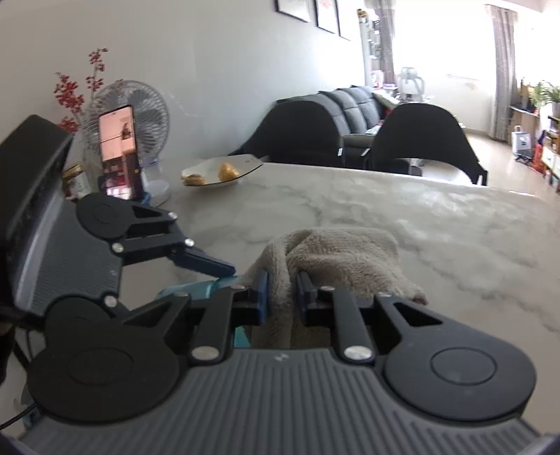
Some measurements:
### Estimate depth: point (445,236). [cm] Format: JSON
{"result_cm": 28.6}

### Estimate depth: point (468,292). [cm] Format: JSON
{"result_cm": 20.4}

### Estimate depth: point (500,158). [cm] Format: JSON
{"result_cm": 237.7}

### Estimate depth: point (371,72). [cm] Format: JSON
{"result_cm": 324.6}

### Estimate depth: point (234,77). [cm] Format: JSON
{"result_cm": 108.1}

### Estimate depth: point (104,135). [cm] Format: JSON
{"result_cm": 33.4}

